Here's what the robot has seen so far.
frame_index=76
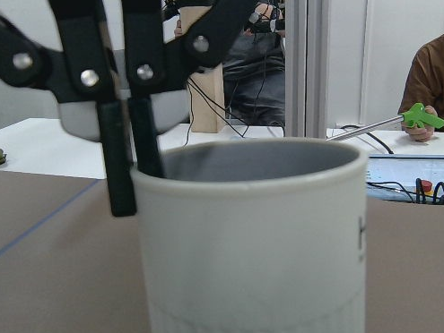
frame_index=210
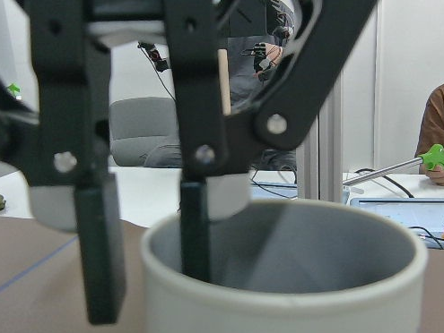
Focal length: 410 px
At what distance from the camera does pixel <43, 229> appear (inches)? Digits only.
29
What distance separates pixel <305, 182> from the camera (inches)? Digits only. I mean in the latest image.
23
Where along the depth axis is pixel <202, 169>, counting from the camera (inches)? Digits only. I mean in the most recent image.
4
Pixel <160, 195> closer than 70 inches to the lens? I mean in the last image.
Yes
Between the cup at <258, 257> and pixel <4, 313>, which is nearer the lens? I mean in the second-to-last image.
cup at <258, 257>
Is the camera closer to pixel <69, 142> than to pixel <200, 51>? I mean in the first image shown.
No
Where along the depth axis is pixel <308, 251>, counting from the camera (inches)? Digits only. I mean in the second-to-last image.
5
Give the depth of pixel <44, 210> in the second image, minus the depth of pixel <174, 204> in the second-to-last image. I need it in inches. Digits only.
-1
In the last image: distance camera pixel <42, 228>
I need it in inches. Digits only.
29
